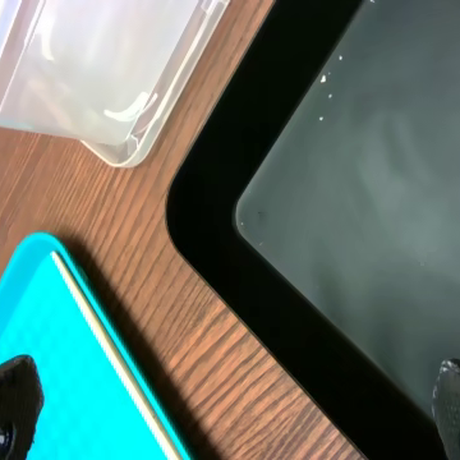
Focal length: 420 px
If the hand keeps moving straight where it points, how far until the fingertips are level with the black tray at (431, 205)? Use mm. Leave out the unit.
Answer: 83
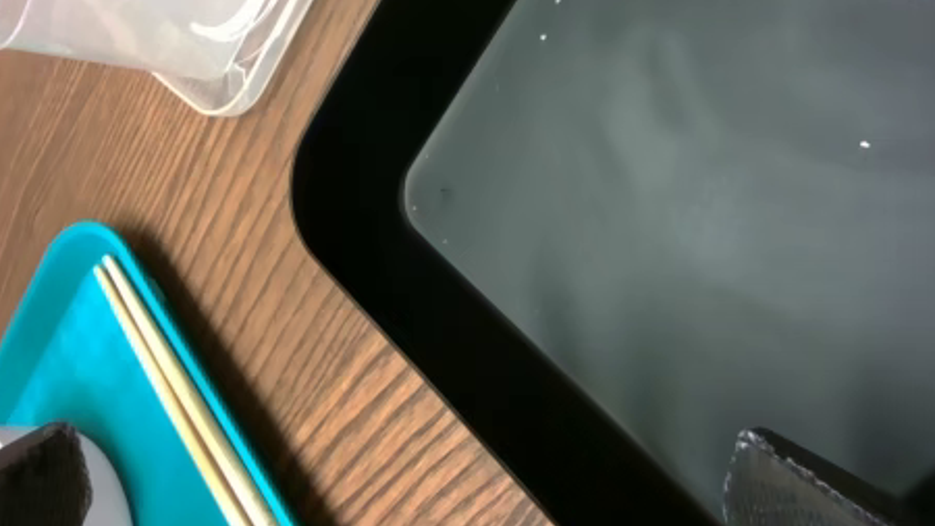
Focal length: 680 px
If the hand keeps moving straight where it points, how far until the fingertips are level with the black tray at (742, 156)? Use mm. Leave out the unit.
Answer: 83
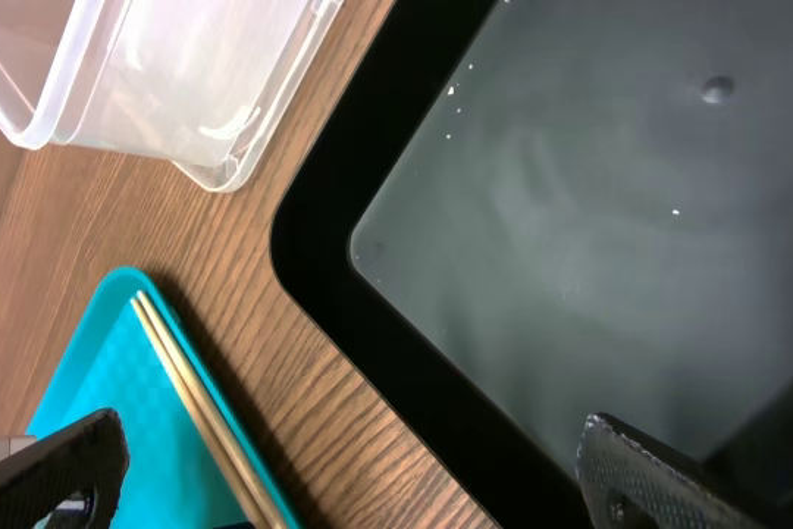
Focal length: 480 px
If the hand keeps moving straight where it points, how far until the fingertips are level with the black tray at (589, 221)? Use mm. Leave out the unit.
Answer: 83
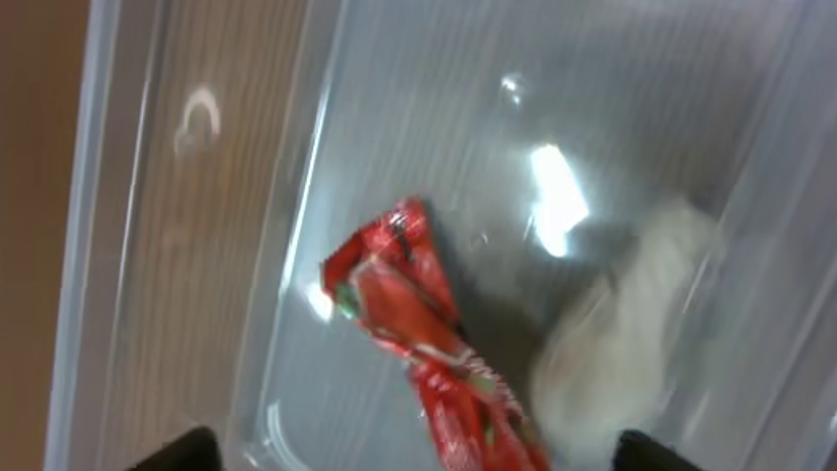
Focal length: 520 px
If the hand keeps moving straight where it points, how far until the fingertips are level with the red wrapper at (444, 383)? Use mm. Leave out the unit.
Answer: 86
